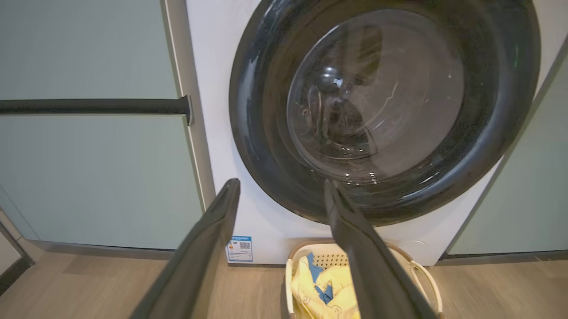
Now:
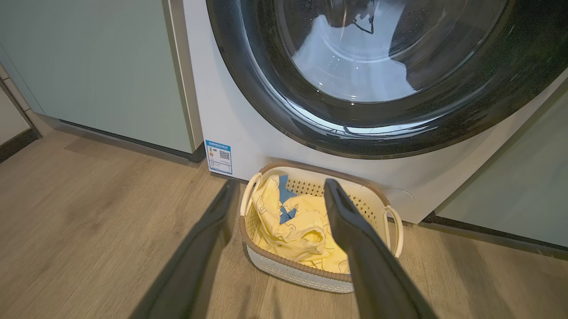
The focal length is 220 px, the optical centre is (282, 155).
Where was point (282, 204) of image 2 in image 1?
[315, 283]
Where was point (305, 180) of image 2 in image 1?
[328, 253]
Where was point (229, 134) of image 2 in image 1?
[250, 226]
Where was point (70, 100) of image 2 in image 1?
[75, 223]
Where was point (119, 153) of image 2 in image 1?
[126, 265]
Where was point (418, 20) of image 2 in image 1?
[400, 117]
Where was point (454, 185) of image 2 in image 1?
[456, 226]
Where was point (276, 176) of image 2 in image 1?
[304, 257]
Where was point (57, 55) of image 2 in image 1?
[66, 185]
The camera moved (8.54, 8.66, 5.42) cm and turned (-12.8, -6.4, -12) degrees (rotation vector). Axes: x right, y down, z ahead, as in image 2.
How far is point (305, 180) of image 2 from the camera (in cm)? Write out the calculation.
Match in image 1: (328, 253)
Lens distortion: small
Corrected for the turn = (328, 253) rotated by (12.8, 6.4, 12) degrees = (334, 210)
Disparity in y = 210 - 180 = 30 px
Pixels from centre = 210 - 155 = 55 px
Depth = (focal length · move down - pixels from centre · move ahead) / disparity = (220 · 8.66 - 55 · 5.42) / 30 = (1905.2 - 298.1) / 30 = 1607.1 / 30 = 53.6 cm
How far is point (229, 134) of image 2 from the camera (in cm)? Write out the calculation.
Match in image 1: (250, 226)
Lens distortion: small
Corrected for the turn = (250, 226) rotated by (12.8, 6.4, 12) degrees = (267, 169)
Disparity in x = 267 - 229 = 38 px
Pixels from centre = 267 - 282 = -15 px
Depth = (focal length · move right - pixels from centre · move ahead) / disparity = (220 · 8.54 - (-15) · 5.42) / 38 = (1878.8 - (-81.3)) / 38 = 1960.1 / 38 = 51.6 cm
